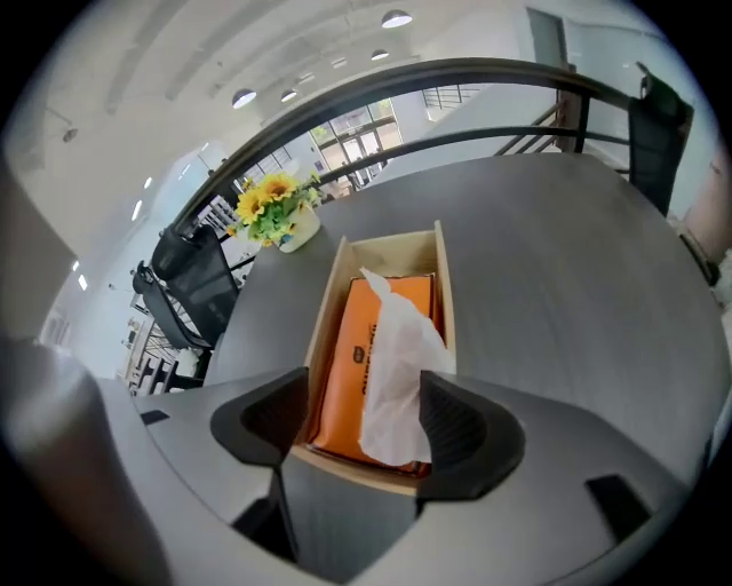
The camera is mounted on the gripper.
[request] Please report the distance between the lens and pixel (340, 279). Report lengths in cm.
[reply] 19.5 cm
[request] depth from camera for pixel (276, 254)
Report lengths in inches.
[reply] 17.3 in
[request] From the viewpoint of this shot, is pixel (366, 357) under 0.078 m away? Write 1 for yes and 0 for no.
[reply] 0
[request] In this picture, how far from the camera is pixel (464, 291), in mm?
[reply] 201 mm
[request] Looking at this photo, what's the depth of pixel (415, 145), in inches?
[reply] 17.5 in
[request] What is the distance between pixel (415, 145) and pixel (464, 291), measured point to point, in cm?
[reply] 51.9 cm
